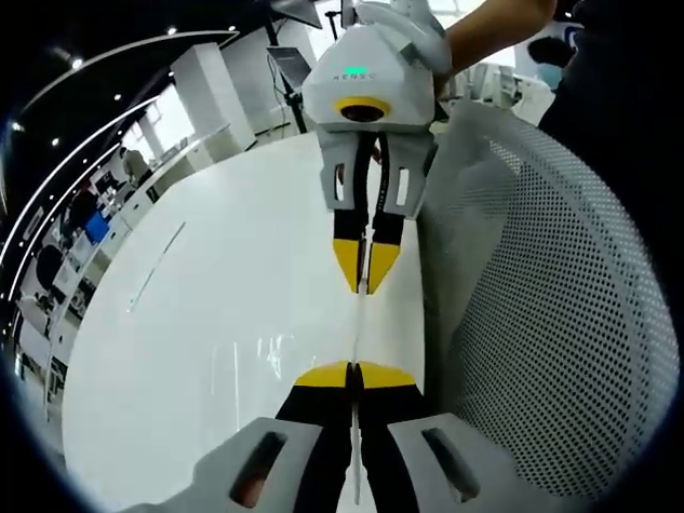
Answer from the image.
Which of pixel (x=155, y=205) and pixel (x=312, y=157) is the camera farther from? pixel (x=155, y=205)
What's the distance to pixel (x=227, y=137) from the camera position, in inches? A rough figure will do. 143
Pixel (x=323, y=279) and pixel (x=245, y=163): distance, in inches? A rough figure will do. 25
Camera-to-pixel (x=245, y=163) range, in inches? A rough figure will do. 28
Pixel (x=323, y=279) closer than pixel (x=374, y=77)? Write 1 for yes and 0 for no. 0
From the camera, how far is pixel (x=228, y=432), in inches? A rough figure will do. 7
